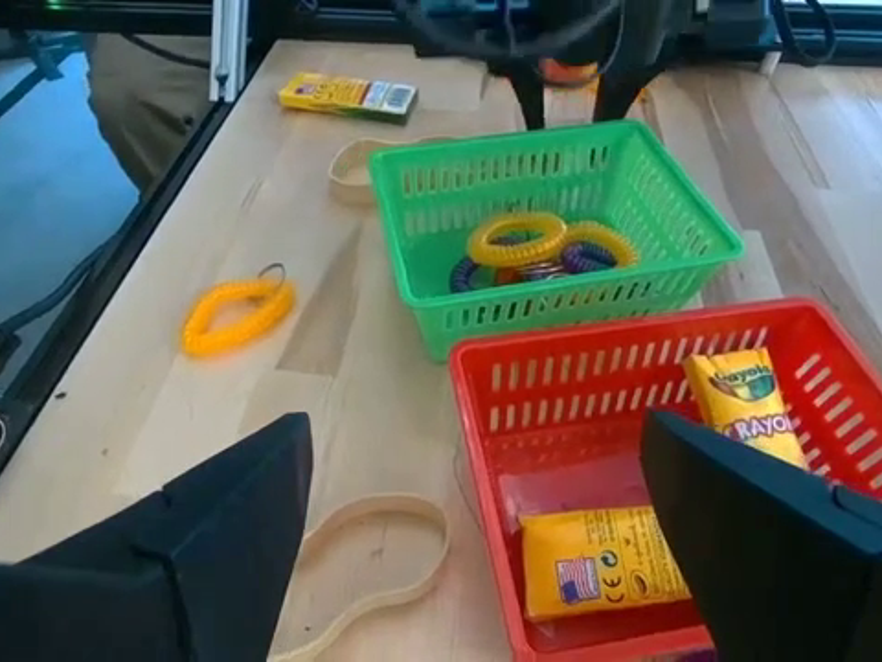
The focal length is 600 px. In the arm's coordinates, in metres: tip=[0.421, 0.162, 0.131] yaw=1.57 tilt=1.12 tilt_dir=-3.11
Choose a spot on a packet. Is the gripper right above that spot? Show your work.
Packet: pixel (598, 561)
Going straight down, the gripper lands at: (486, 591)
Offset right in the picture ~ 0.039 m
Offset up in the picture ~ 0.020 m
Picture right, in the arm's axes = (cos(yaw), sin(yaw)) = (cos(1.57), sin(1.57)) = (0.001, 1.000)
Picture up, in the arm's axes = (-sin(yaw), cos(yaw)) = (-1.000, 0.001)
Move = offset right * picture right + offset up * picture up = 0.039 * (0.001, 1.000) + 0.020 * (-1.000, 0.001) = (-0.020, 0.039) m
Goal = tip + move = (0.421, 0.162) + (-0.020, 0.039) = (0.401, 0.201) m
Distance to move = sqrt((-0.020)**2 + 0.039**2) = 0.044 m
Lined up (within 0.02 m)? 0.044 >= 0.02, so no
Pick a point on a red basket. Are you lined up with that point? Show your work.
Red basket: pixel (557, 388)
Going straight down, the gripper lands at: (486, 591)
Offset right in the picture ~ 0.034 m
Offset up in the picture ~ 0.090 m
Picture right, in the arm's axes = (cos(yaw), sin(yaw)) = (cos(1.57), sin(1.57)) = (0.001, 1.000)
Picture up, in the arm's axes = (-sin(yaw), cos(yaw)) = (-1.000, 0.001)
Move = offset right * picture right + offset up * picture up = 0.034 * (0.001, 1.000) + 0.090 * (-1.000, 0.001) = (-0.090, 0.034) m
Goal = tip + move = (0.421, 0.162) + (-0.090, 0.034) = (0.331, 0.196) m
Distance to move = sqrt((-0.090)**2 + 0.034**2) = 0.096 m
Lined up (within 0.02 m)? 0.096 >= 0.02, so no
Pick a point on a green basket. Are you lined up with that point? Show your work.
Green basket: pixel (594, 173)
Going straight down, the gripper lands at: (486, 591)
Offset right in the picture ~ 0.075 m
Offset up in the picture ~ 0.236 m
Picture right, in the arm's axes = (cos(yaw), sin(yaw)) = (cos(1.57), sin(1.57)) = (0.001, 1.000)
Picture up, in the arm's axes = (-sin(yaw), cos(yaw)) = (-1.000, 0.001)
Move = offset right * picture right + offset up * picture up = 0.075 * (0.001, 1.000) + 0.236 * (-1.000, 0.001) = (-0.236, 0.075) m
Goal = tip + move = (0.421, 0.162) + (-0.236, 0.075) = (0.185, 0.237) m
Distance to move = sqrt((-0.236)**2 + 0.075**2) = 0.248 m
Lined up (within 0.02 m)? 0.248 >= 0.02, so no
